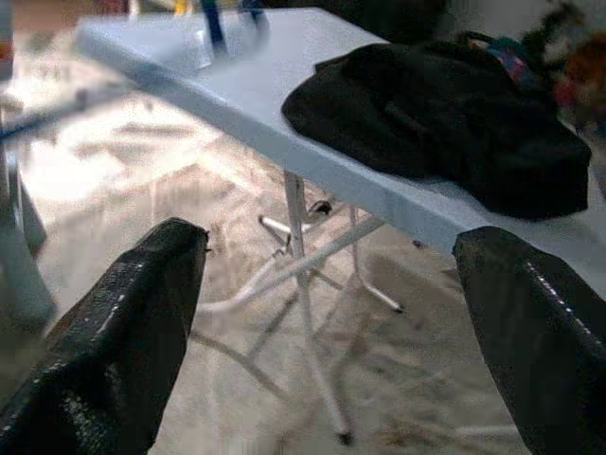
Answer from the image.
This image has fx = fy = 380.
how far between the black garment seen at [445, 118] and the point at [481, 237]
Give it in mm. -> 346 mm
Report the depth value at the black garment seen at [445, 118]. Give it in mm. -> 402 mm
How far apart, point to point, are the point at [441, 190] and the point at [479, 126]? Give it in mm. -> 74 mm
How far is the point at [432, 209] located from the point at [521, 418]? Give it in mm. -> 323 mm
